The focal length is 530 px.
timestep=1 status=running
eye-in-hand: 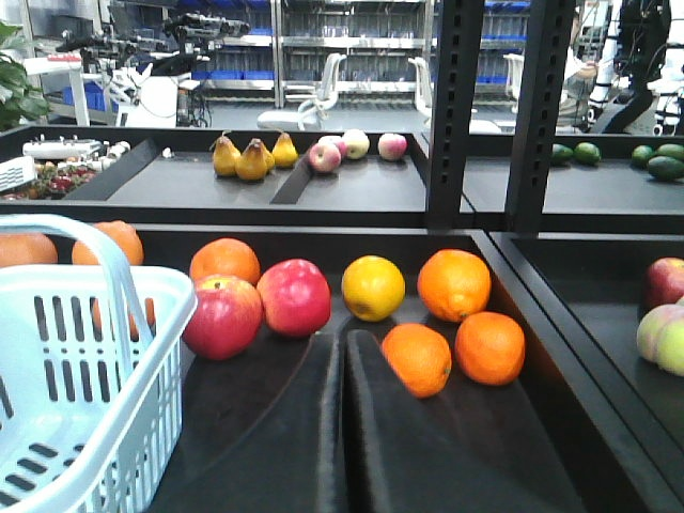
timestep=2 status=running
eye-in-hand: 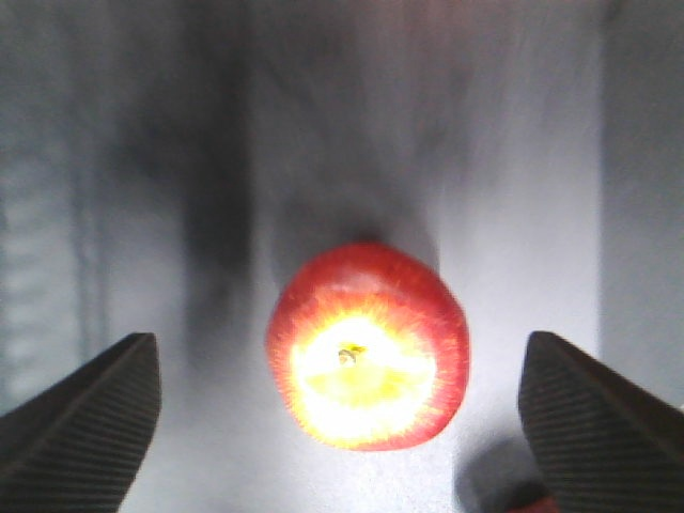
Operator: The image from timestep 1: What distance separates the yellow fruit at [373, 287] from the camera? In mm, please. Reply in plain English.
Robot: The depth of the yellow fruit at [373, 287] is 678 millimetres.
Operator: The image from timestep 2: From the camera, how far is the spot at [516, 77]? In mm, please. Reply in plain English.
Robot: The distance between the camera and the spot at [516, 77] comes out to 237 millimetres.
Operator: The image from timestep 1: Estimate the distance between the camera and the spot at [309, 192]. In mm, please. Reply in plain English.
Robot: Judging by eye, the spot at [309, 192] is 1217 millimetres from the camera.
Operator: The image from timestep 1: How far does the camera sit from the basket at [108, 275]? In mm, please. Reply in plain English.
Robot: The basket at [108, 275] lies at roughly 318 millimetres from the camera.
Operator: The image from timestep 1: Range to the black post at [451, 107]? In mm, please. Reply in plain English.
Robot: The distance between the camera and the black post at [451, 107] comes out to 780 millimetres.
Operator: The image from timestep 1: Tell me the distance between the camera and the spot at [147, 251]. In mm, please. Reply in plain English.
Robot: The camera sees the spot at [147, 251] at a depth of 829 millimetres.
